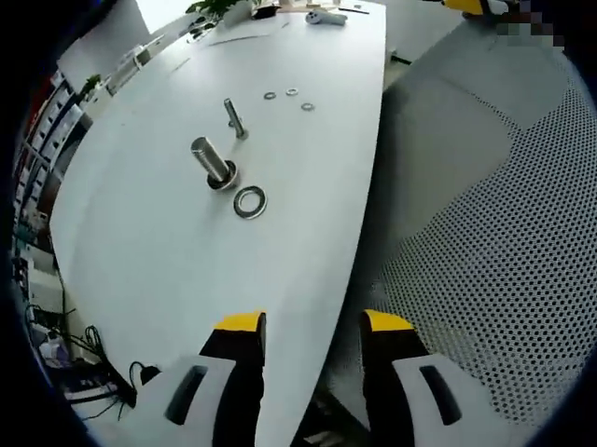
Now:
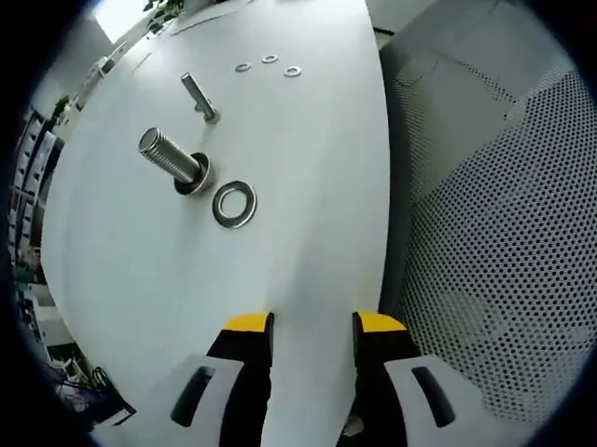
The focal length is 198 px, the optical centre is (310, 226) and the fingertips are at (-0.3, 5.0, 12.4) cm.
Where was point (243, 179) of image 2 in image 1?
[259, 186]
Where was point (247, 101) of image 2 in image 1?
[271, 126]
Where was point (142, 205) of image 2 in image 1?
[172, 191]
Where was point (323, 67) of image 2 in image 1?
[334, 105]
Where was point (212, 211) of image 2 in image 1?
[233, 205]
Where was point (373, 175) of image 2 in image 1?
[356, 195]
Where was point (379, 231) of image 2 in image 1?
[354, 238]
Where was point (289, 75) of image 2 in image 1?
[306, 109]
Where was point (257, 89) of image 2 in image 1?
[280, 117]
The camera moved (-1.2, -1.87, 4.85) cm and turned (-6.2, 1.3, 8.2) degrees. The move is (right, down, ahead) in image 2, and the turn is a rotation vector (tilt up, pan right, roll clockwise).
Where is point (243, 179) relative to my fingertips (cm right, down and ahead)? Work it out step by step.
In image 1: (259, 186)
Lens distortion: small
With the camera's turn undone = (259, 186) rotated by (6.2, -1.3, -8.2) degrees = (246, 171)
Shift in y = 171 − 179 = -8 px, too small to triangulate
Estimated depth ≈ 14.3 cm
Right of the camera ≈ -5.1 cm
Down from the camera ≈ -3.6 cm
Offset = (right, down, depth) − fingertips = (-5.1, -3.6, 14.3) − (-0.3, 5.0, 12.4) = (-4.8, -8.6, 1.9) cm
Is that point where the fingertips would close? no
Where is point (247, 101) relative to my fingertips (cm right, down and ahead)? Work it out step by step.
In image 1: (271, 126)
Lens distortion: too large to triangulate
Estimated depth ≈ 15.7 cm
Right of the camera ≈ -6.0 cm
Down from the camera ≈ -12.0 cm
Offset = (right, down, depth) − fingertips = (-6.0, -12.0, 15.7) − (-0.3, 5.0, 12.4) = (-5.7, -17.0, 3.3) cm
Is that point where the fingertips would close? no
